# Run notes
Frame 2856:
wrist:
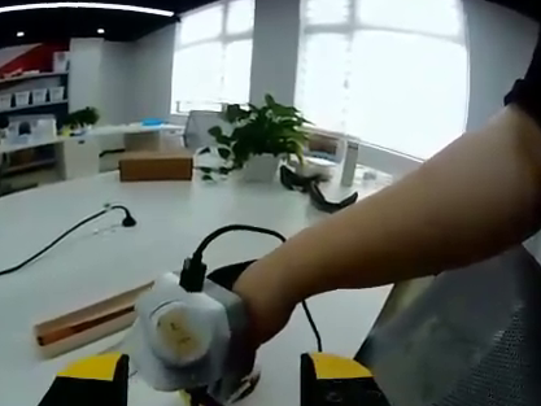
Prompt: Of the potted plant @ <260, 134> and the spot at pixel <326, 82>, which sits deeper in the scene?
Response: The spot at pixel <326, 82>.

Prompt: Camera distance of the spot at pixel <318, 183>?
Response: Around 1.19 meters.

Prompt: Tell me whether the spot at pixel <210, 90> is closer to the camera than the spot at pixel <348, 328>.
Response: No.

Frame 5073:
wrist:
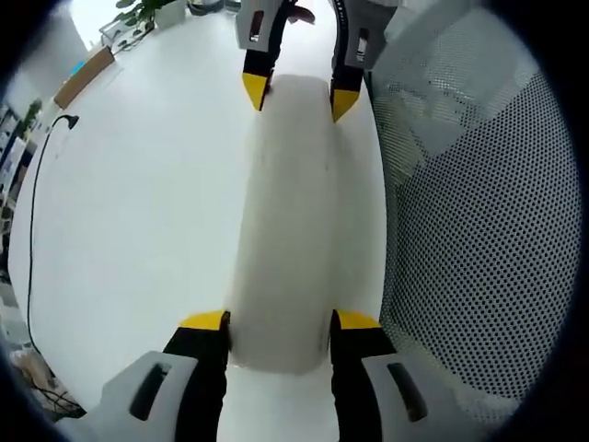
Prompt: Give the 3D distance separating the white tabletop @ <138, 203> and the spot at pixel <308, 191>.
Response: Around 0.15 meters.

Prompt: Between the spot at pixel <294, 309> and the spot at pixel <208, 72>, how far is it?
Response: Around 0.30 meters.

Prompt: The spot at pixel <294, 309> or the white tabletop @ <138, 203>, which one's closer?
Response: The spot at pixel <294, 309>.

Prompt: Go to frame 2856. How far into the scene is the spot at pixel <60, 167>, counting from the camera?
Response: Around 2.50 meters.

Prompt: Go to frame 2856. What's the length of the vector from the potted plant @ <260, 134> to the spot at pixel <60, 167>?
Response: Around 2.77 meters.

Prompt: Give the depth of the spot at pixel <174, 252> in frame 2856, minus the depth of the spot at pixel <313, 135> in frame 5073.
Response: 0.43 meters.

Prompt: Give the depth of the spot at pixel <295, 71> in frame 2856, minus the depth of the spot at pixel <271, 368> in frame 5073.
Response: 2.61 meters.

